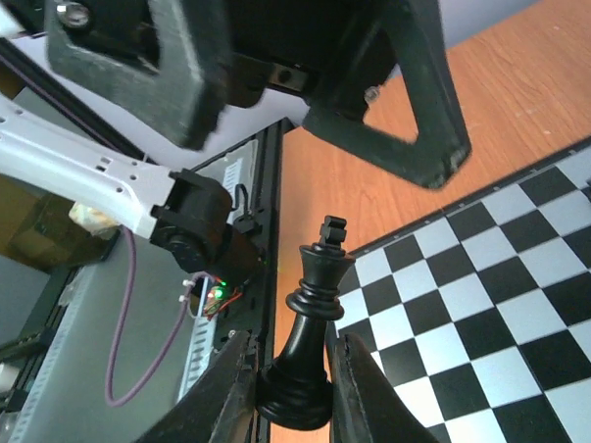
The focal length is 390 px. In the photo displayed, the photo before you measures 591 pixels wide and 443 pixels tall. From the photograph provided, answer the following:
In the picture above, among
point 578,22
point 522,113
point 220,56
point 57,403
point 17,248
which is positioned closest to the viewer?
point 220,56

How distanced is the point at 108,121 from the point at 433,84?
73.2 cm

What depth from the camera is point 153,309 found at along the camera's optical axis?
1.862 feet

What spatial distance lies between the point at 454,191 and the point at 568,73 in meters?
0.169

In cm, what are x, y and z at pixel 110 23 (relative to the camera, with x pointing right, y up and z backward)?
(-4.8, 5.2, -9.8)

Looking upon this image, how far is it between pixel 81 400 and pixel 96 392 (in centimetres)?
3.2

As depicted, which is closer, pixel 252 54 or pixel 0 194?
pixel 252 54

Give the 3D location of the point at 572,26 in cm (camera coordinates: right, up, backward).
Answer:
(30.4, 21.3, -41.6)

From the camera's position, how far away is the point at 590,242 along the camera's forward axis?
0.270 metres

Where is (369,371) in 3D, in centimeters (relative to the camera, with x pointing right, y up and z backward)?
(1.4, -2.7, -7.0)

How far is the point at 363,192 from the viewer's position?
452mm

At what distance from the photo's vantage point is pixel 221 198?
0.406 meters

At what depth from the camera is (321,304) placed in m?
0.085

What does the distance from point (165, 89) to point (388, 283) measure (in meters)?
0.307

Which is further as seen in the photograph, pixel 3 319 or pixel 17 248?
pixel 17 248

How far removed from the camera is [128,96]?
3.22 inches

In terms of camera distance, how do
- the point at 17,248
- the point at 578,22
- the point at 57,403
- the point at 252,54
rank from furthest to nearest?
the point at 17,248, the point at 57,403, the point at 578,22, the point at 252,54

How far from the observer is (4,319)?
2.750 meters

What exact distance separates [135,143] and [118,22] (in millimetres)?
703

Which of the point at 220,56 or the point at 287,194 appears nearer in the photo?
the point at 220,56

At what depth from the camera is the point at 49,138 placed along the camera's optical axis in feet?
1.158

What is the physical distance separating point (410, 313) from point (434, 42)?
0.816ft

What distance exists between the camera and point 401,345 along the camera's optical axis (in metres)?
0.305
